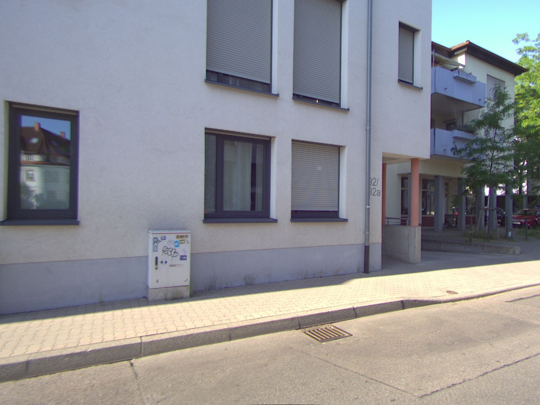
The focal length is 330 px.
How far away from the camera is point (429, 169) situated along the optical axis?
1646 cm

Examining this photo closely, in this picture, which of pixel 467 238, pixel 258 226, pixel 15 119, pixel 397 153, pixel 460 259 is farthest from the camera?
pixel 467 238

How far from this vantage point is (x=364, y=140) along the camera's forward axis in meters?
7.38

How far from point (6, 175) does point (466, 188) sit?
1752 cm

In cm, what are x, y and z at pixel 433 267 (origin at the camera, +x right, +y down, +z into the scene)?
(392, 151, 776)

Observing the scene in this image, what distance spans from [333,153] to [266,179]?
73.1 inches

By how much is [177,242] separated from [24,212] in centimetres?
209

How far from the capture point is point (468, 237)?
12853 mm

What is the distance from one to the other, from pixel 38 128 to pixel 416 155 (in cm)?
971

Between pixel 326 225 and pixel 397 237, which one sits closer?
pixel 326 225

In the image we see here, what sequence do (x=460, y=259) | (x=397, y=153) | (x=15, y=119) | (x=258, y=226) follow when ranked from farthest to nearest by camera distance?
(x=460, y=259)
(x=397, y=153)
(x=258, y=226)
(x=15, y=119)

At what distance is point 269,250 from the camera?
6344 mm

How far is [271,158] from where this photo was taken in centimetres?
647

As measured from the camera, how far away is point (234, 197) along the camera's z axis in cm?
653

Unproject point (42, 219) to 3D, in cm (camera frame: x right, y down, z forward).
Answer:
(-308, 22, 469)

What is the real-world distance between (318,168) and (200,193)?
8.74 feet

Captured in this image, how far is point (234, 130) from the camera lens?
20.5 ft

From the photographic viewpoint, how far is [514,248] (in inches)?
423

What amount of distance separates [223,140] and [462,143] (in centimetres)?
1409

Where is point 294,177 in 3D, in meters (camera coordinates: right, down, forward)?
(0.51, -0.50, 6.85)

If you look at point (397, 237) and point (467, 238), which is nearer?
point (397, 237)

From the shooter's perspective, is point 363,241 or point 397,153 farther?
point 397,153

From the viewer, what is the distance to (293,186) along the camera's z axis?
685 cm
